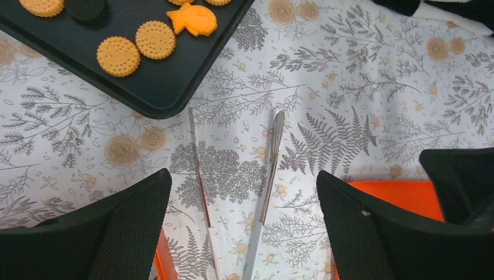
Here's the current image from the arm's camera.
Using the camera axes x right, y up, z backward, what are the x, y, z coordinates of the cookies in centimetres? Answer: (-15.7, 10.5, -30.2)
